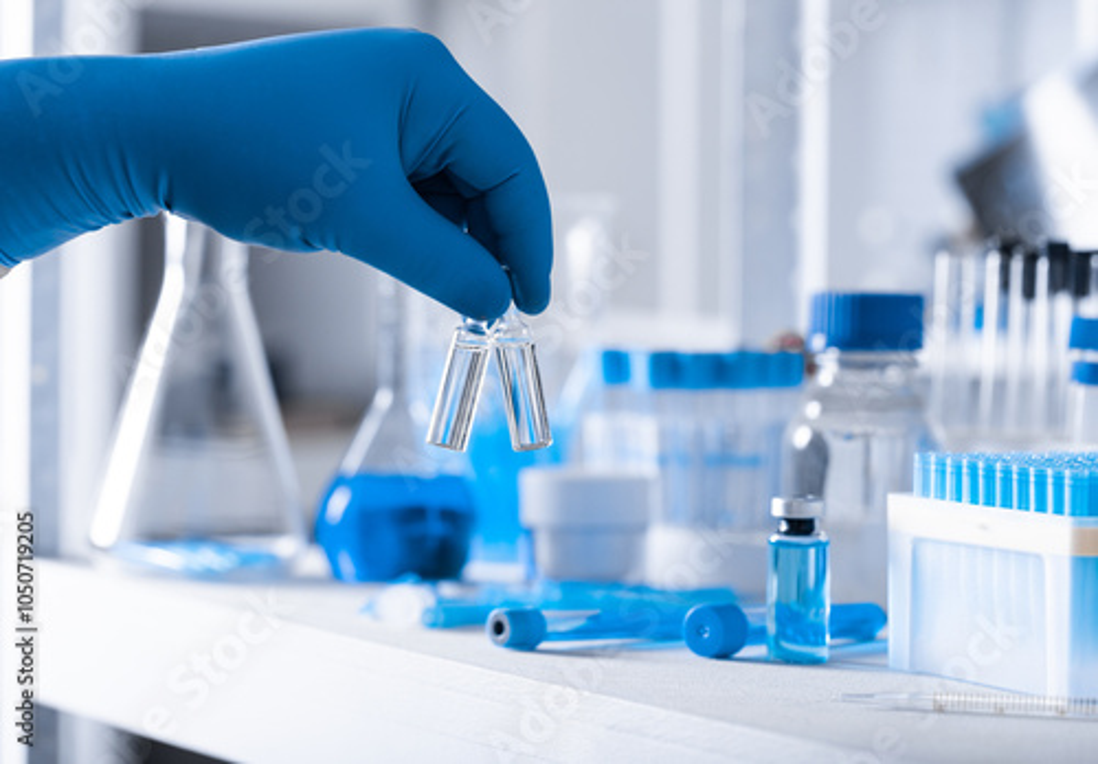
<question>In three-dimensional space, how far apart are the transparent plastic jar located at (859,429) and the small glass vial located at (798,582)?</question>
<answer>0.093 m</answer>
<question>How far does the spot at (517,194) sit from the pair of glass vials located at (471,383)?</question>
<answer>0.067 m</answer>
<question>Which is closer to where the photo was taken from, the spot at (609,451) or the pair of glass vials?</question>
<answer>the pair of glass vials</answer>
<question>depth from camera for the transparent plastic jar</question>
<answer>0.744 m</answer>
